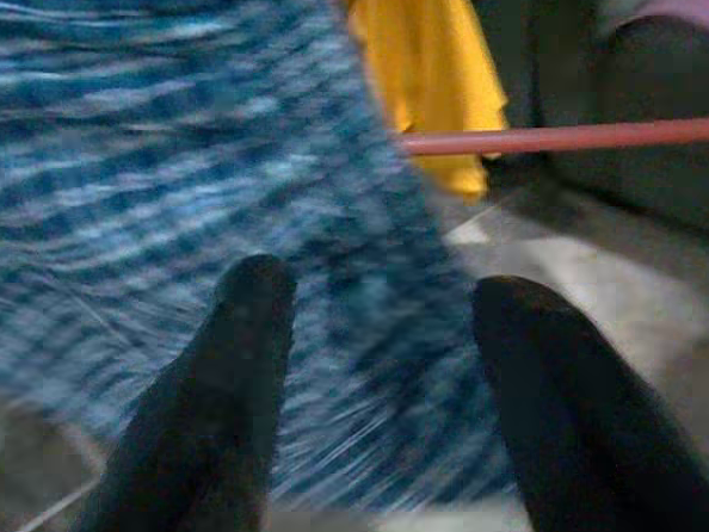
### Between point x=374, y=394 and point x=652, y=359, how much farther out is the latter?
68.5 centimeters

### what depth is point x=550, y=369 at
6.7 centimeters

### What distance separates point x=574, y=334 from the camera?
7.0 centimeters

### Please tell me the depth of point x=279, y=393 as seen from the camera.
7.3 centimeters

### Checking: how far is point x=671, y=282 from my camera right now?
88.0 centimeters

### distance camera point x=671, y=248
92.4 centimeters

